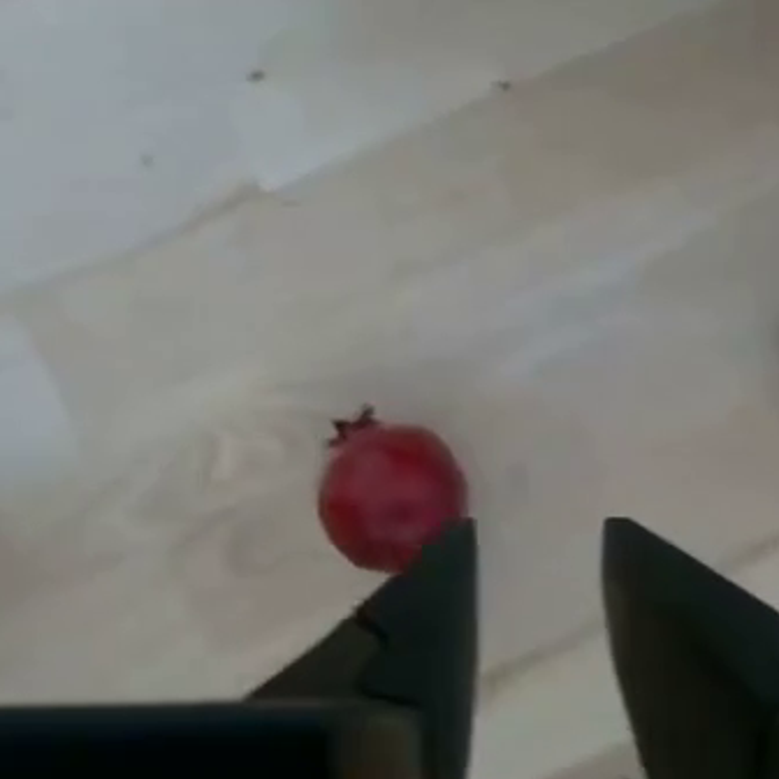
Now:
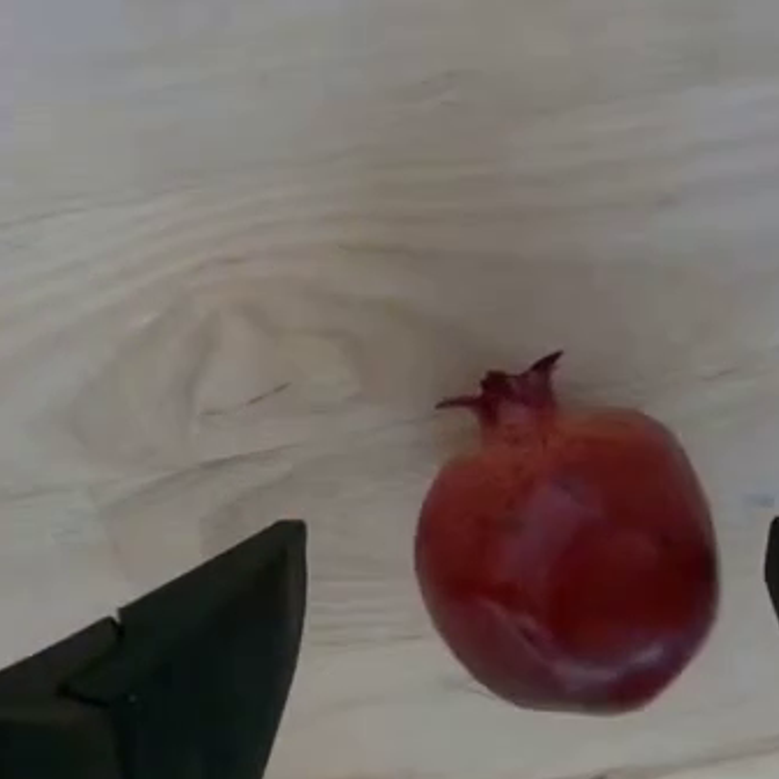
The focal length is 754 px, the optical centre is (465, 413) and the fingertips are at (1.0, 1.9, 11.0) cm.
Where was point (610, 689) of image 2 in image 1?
[403, 532]
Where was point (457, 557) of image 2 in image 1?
[333, 493]
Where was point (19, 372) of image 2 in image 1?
[121, 482]
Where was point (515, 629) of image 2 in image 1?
[353, 514]
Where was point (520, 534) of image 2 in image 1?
[357, 475]
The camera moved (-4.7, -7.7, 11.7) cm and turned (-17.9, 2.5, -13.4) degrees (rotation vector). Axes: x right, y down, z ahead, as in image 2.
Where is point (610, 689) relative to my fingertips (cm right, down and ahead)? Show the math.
Match in image 1: (403, 532)
Lens distortion: small
Corrected for the turn = (403, 532) rotated by (17.9, -2.5, 13.4) degrees = (371, 275)
Parallax in y = 275 - 689 = -414 px
Pixels from centre = 275 - 413 = -138 px
Depth = (focal length × move down - pixels from centre × move ahead) / parallax = (754 × (-7.7) - (-138) × 11.7) / (-414) = (-5805.8 - (-1614.6)) / (-414) = -4191.2 / (-414) = 10.1 cm
Right of the camera = (x - centre x) × depth / focal length = (610 - 465) × 10.1 / 754 = 1.9 cm
Down from the camera = (y - centre y) × depth / focal length = (689 - 413) × 10.1 / 754 = 3.7 cm
From the fingertips = (right, down, depth) - fingertips = (1.9, 3.7, 10.1) - (1.0, 1.9, 11.0) = (0.9, 1.8, -0.9) cm
Between the fingers? maybe
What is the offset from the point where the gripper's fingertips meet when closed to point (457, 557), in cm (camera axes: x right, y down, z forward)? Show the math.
Match in image 1: (333, 493)
Lens distortion: small
Corrected for the turn = (333, 493) rotated by (17.9, -2.5, 13.4) degrees = (308, 218)
Parallax in y = 218 - 557 = -339 px
Pixels from centre = 218 - 413 = -195 px
Depth = (focal length × move down - pixels from centre × move ahead) / parallax = (754 × (-7.7) - (-195) × 11.7) / (-339) = (-5805.8 - (-2281.5)) / (-339) = -3524.3 / (-339) = 10.4 cm
Right of the camera = (x - centre x) × depth / focal length = (457 - 465) × 10.4 / 754 = -0.1 cm
Down from the camera = (y - centre y) × depth / focal length = (557 - 413) × 10.4 / 754 = 2.0 cm
From the fingertips = (right, down, depth) - fingertips = (-0.1, 2.0, 10.4) - (1.0, 1.9, 11.0) = (-1.1, 0.1, -0.6) cm
Between the fingers? yes
